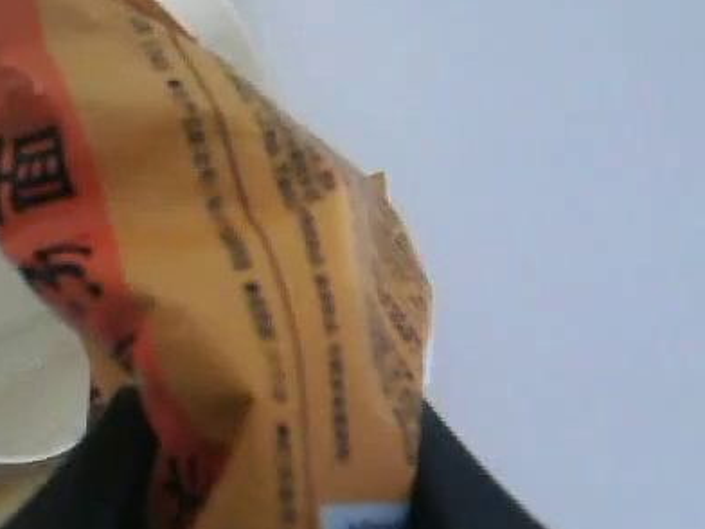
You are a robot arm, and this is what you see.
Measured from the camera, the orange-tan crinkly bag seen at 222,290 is 8.0 centimetres away.
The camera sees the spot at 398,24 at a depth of 40.9 centimetres.
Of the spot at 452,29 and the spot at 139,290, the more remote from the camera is the spot at 452,29.
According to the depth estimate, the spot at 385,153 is 43.1 centimetres from the camera.
